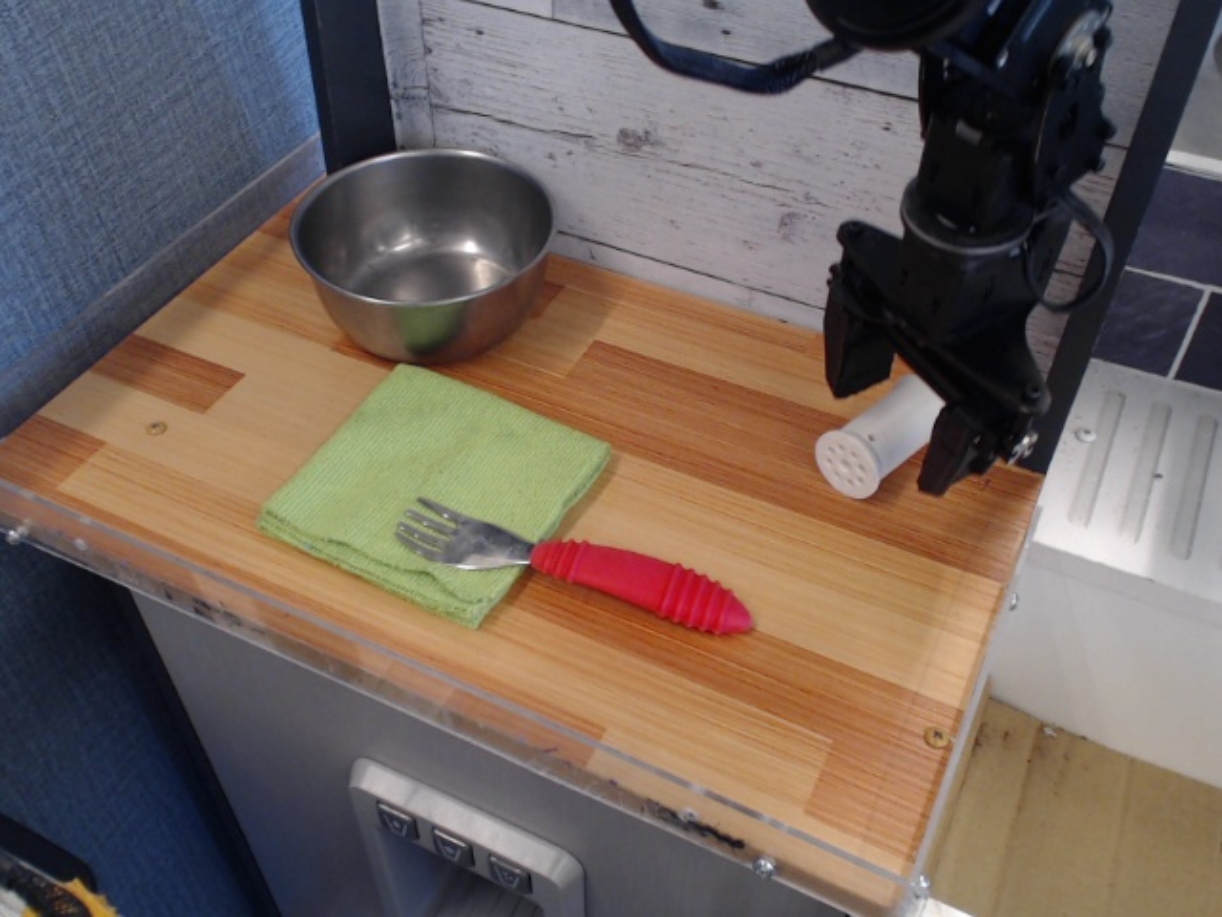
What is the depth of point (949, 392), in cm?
40.1
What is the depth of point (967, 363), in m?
0.379
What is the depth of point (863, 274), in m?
0.420
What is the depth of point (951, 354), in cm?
38.1
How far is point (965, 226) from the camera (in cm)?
34.9
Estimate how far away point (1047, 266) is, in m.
0.382
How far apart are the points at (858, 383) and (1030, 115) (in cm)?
14.5
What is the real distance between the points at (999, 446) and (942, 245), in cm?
7.7
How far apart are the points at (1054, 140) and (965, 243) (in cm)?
4.1
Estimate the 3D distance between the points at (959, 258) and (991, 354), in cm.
4.5
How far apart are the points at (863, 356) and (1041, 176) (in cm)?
12.7
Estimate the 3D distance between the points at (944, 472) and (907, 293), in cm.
6.6
